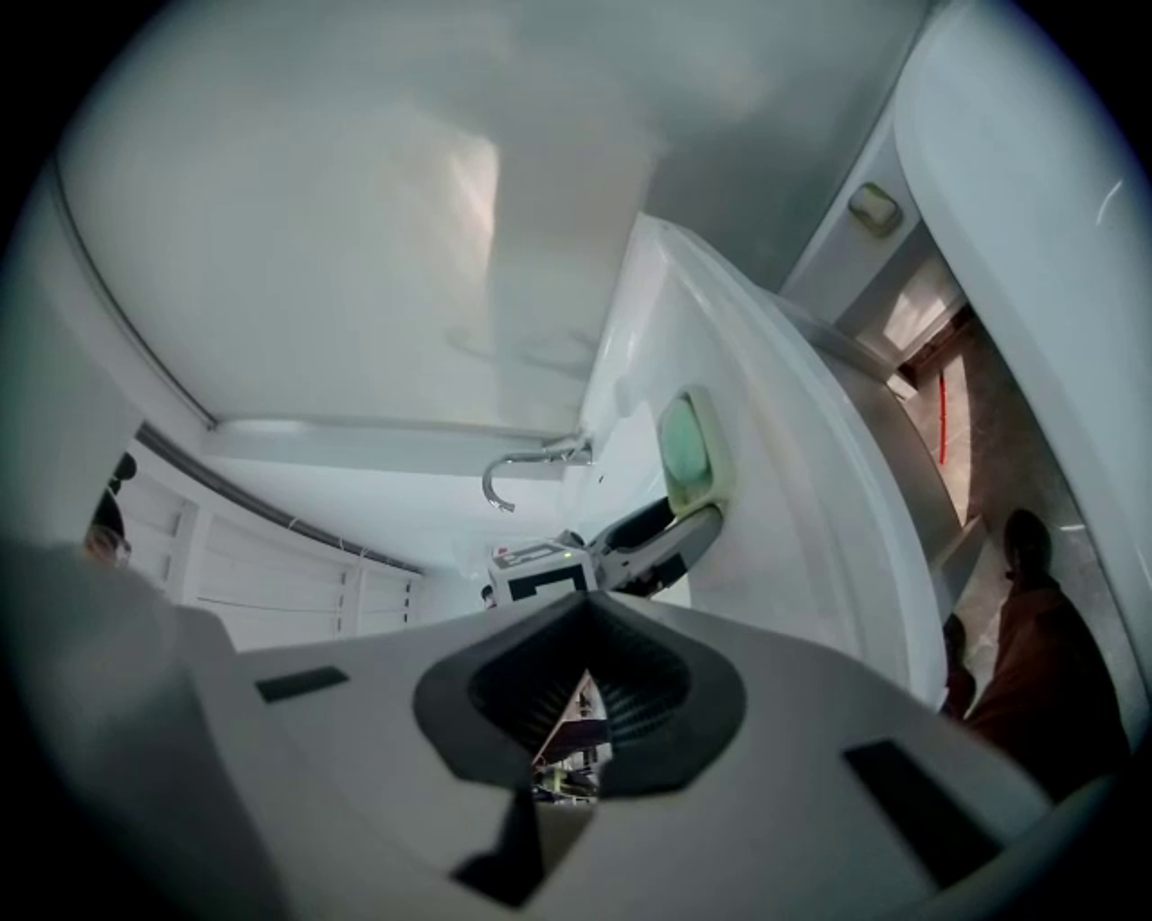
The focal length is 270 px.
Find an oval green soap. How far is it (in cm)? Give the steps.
Position in the image: (681, 439)
Endpoints: (669, 407), (694, 483)
Size in pixels = √((694 − 669)² + (483 − 407)²) = 80 px
Real size ≈ 8.1 cm
Depth = focal length × real size ÷ size in pixels = 270 × 8.1 ÷ 80 = 27.3 cm
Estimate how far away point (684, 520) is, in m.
0.23
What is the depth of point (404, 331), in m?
0.52
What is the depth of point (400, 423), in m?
0.82
